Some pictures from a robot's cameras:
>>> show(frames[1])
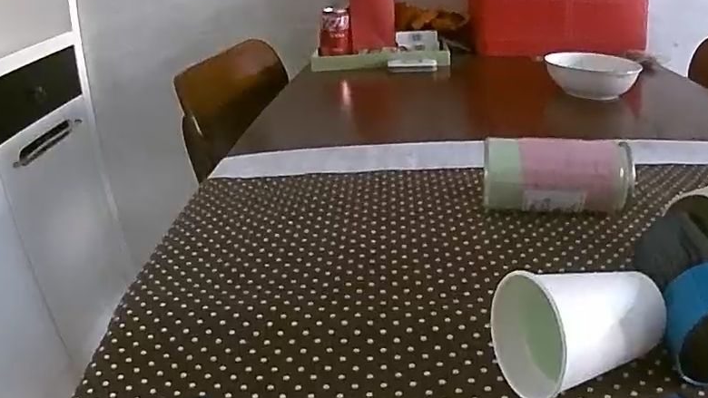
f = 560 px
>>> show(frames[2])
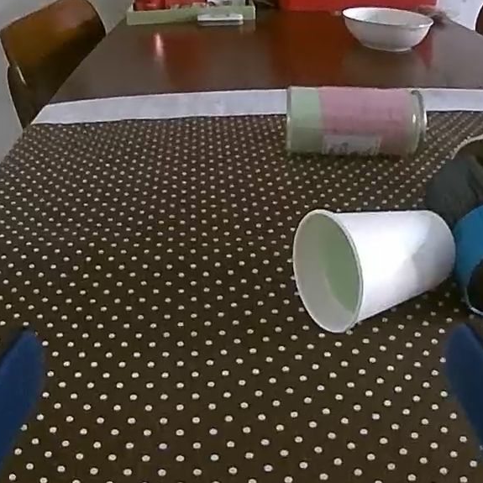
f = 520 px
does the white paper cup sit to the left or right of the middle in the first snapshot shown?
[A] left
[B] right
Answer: [B]
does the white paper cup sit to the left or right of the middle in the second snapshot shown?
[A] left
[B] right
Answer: [B]
